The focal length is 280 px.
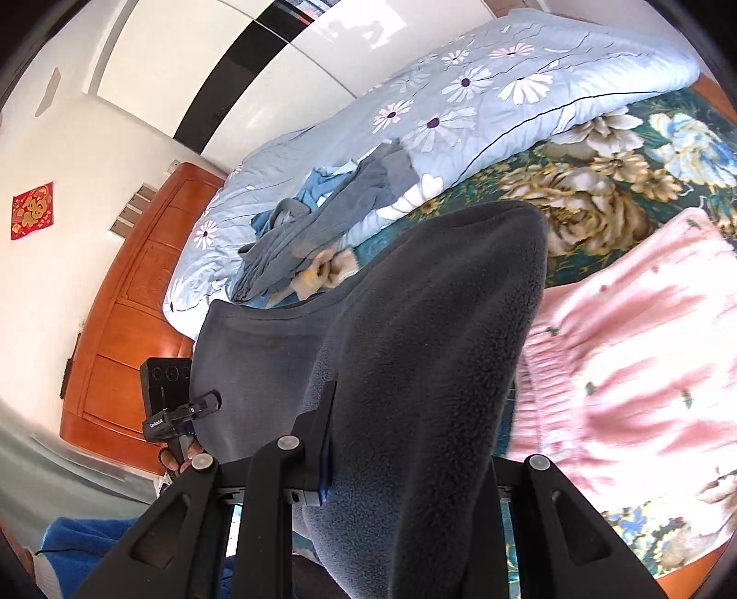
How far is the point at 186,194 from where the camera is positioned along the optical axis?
1323 millimetres

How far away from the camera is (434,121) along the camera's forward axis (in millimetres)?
486

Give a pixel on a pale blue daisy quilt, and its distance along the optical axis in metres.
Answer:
(484, 92), 0.389 metres

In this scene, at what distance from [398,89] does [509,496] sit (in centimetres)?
118.8

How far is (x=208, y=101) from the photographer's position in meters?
1.222

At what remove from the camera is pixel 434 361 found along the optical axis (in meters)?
0.090

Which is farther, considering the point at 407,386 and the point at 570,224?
the point at 570,224

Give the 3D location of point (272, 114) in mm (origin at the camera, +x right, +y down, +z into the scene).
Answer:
(-607, -1299, 1392)

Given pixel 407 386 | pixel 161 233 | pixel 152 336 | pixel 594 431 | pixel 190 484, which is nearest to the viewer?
pixel 190 484

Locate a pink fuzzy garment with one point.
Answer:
(635,360)

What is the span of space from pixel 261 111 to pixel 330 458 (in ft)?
6.511

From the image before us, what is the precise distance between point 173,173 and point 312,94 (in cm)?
100.7

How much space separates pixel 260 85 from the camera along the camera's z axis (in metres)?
1.194

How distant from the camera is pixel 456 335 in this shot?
0.303 feet

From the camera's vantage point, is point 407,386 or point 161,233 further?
point 161,233

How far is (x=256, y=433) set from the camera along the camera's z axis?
18.4cm

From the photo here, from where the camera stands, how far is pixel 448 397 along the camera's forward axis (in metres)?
0.078

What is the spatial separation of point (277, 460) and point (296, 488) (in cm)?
1.0

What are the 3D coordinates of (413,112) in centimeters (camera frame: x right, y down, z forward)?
(12.7, -56.6, 62.6)
